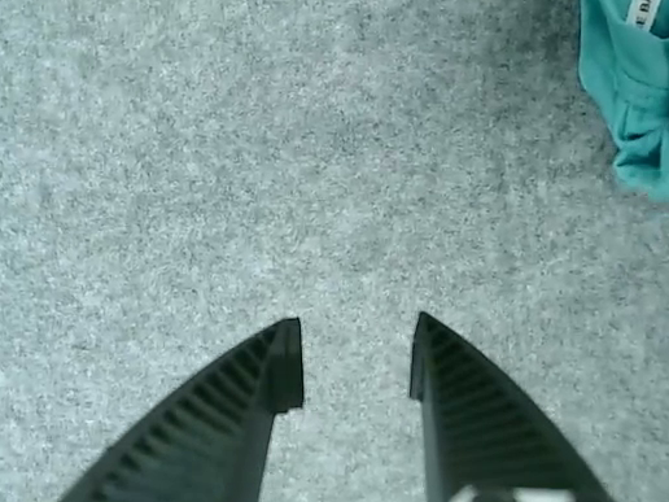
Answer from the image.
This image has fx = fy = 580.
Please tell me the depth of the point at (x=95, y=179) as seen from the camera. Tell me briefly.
The depth is 28.7 cm.
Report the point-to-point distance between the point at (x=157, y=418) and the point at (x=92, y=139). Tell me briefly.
Best guess: 22.1 cm.
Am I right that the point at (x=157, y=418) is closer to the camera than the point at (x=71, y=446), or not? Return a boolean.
True
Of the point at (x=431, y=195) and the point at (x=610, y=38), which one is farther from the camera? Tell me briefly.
The point at (x=431, y=195) is the more distant one.
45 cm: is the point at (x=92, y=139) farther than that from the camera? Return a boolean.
False
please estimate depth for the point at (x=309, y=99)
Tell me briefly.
Looks like 25.4 cm.
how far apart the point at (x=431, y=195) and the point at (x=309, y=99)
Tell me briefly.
Close to 6.8 cm.
